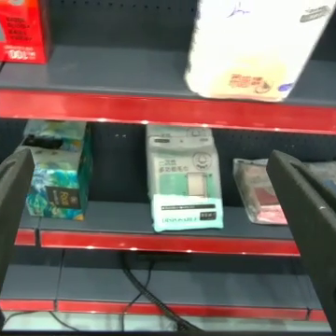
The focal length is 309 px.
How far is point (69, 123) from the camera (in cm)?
67.9
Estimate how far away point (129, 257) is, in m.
1.008
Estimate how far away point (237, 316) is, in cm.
101.6
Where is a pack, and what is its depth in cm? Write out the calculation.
Location: (256, 46)
Edge pixels: (189, 50), (313, 50)
Span in the image = 313 − 189 = 124 px
Physical span ≈ 15.9 cm
Depth = focal length × physical span / span in the image = 309 × 15.9 / 124 = 39.6 cm
